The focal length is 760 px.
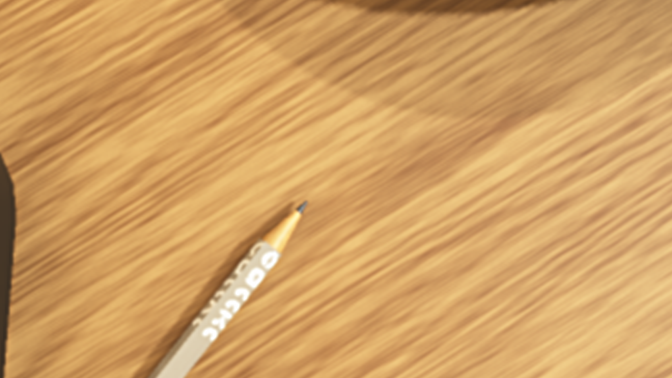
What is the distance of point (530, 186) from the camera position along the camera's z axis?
22.5cm

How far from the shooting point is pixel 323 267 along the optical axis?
21.7 cm

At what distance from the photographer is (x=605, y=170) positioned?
0.747 ft

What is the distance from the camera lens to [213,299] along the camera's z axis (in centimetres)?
20.8

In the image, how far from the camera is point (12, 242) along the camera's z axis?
207mm

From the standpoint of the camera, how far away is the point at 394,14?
0.746 ft

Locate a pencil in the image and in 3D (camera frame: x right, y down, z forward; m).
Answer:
(167, 377), at (-0.046, 0.051, 0.202)

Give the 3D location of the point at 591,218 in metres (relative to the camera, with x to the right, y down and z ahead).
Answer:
(0.071, 0.009, 0.226)

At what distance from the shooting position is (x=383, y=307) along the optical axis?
0.217 meters

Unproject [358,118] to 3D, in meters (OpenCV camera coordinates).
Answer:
(0.006, -0.020, 0.223)

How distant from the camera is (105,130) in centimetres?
21.5
